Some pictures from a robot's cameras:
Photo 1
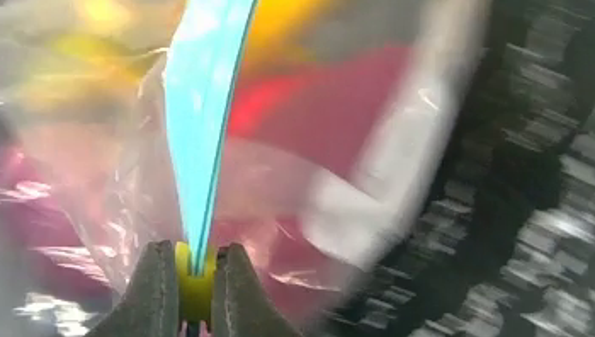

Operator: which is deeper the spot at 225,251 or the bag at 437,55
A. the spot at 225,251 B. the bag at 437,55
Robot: B.
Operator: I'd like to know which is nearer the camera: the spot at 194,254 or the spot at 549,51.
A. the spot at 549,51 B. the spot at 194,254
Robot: B.
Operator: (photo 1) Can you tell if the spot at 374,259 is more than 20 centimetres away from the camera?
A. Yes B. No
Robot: A.
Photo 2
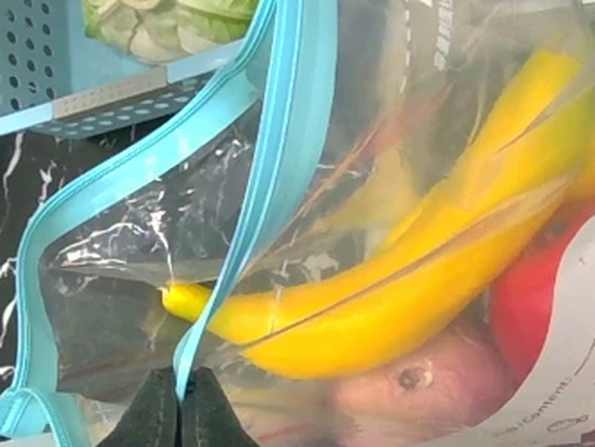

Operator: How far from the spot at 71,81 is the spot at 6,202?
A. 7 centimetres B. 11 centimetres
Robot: B.
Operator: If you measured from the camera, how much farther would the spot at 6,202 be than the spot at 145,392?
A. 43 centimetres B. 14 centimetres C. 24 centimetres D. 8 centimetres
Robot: A.
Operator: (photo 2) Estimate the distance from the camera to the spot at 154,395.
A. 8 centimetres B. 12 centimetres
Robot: B.
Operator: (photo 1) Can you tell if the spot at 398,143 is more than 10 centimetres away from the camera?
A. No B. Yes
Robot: B.
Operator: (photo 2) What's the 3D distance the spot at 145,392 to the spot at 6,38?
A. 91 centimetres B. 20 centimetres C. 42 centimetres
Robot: C.
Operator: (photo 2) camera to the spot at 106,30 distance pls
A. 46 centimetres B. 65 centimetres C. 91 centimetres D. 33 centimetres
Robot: A.
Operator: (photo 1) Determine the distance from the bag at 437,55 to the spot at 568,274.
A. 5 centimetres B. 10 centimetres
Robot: B.
